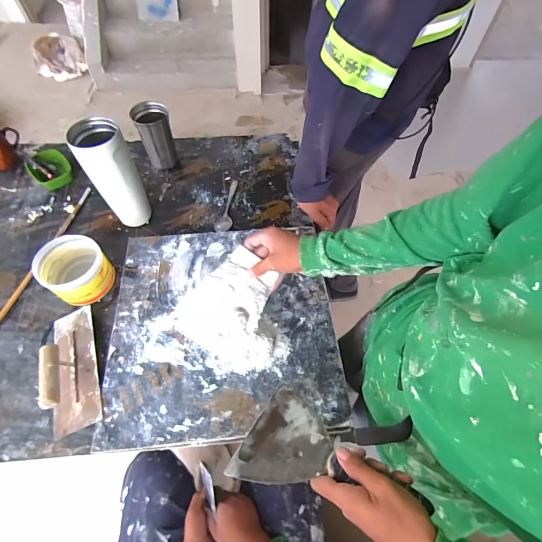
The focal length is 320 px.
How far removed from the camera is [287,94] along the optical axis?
7.752 ft

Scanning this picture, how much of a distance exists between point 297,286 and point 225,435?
0.294m

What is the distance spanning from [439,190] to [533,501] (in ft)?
6.418

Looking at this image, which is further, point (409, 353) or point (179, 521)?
point (179, 521)

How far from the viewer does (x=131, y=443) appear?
1.618ft

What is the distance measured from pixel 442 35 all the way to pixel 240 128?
1859 mm

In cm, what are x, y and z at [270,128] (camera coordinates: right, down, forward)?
(-0.6, -101.7, 226.7)

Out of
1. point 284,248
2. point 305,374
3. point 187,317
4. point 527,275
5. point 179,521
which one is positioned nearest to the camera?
point 527,275

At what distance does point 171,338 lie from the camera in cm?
58.2

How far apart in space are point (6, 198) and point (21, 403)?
0.522m

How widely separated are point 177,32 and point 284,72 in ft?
2.684

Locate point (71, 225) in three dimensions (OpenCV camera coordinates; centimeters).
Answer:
(-46.4, -10.6, 74.0)

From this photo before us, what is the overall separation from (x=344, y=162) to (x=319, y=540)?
0.918 meters

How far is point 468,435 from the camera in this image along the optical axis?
0.283 metres

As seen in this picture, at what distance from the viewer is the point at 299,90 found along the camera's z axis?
2379mm

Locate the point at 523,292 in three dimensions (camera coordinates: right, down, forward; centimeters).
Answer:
(19.9, 1.7, 25.1)

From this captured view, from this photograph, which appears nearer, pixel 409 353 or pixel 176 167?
pixel 409 353

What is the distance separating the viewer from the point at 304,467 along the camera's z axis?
36.7cm

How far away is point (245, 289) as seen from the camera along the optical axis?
1.738 feet

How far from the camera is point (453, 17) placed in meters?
0.552

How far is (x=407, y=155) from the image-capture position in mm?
1935

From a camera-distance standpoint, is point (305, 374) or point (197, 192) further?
point (197, 192)

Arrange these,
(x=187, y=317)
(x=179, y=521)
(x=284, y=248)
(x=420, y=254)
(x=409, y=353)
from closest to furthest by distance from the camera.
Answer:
(x=409, y=353) → (x=420, y=254) → (x=284, y=248) → (x=187, y=317) → (x=179, y=521)
